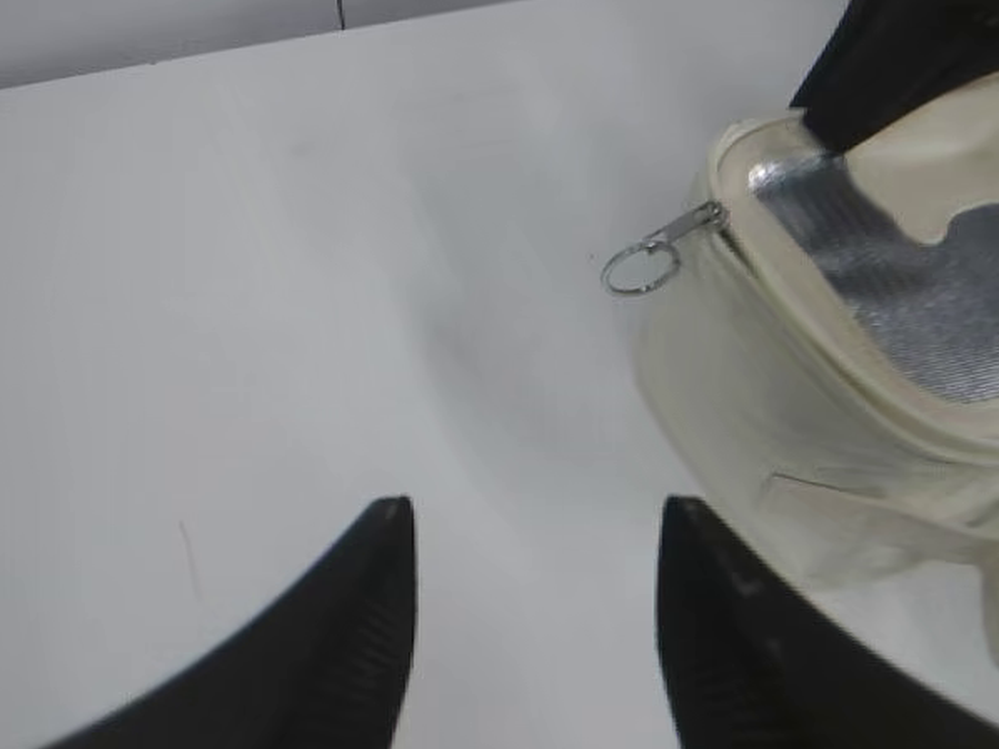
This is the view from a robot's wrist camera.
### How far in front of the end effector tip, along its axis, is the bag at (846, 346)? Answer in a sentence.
Along where the gripper points, the separation between its tips and the bag at (846, 346) is 4.5 inches.

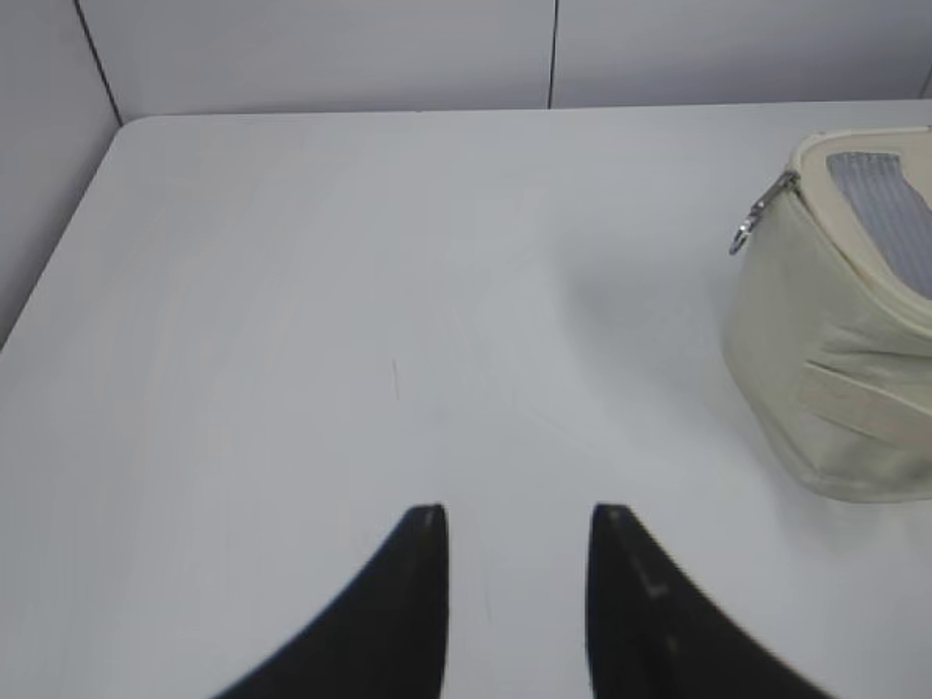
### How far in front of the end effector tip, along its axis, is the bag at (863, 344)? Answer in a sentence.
Along where the gripper points, the separation between its tips and the bag at (863, 344) is 7.8 inches.

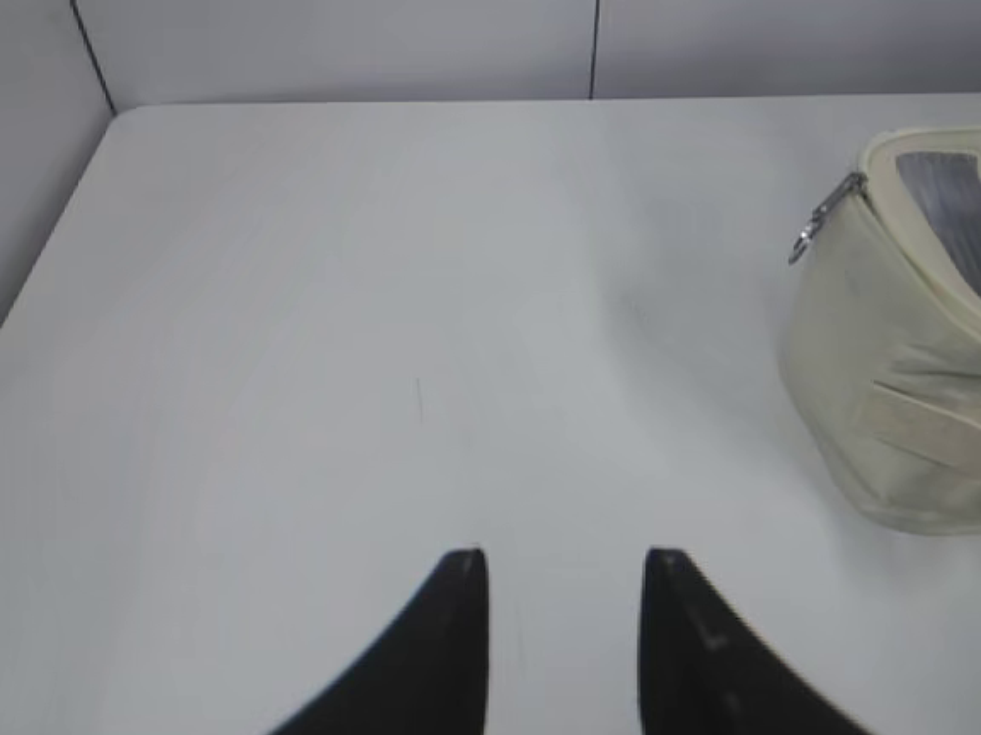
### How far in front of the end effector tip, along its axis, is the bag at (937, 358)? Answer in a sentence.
Along where the gripper points, the separation between its tips and the bag at (937, 358) is 7.5 inches.

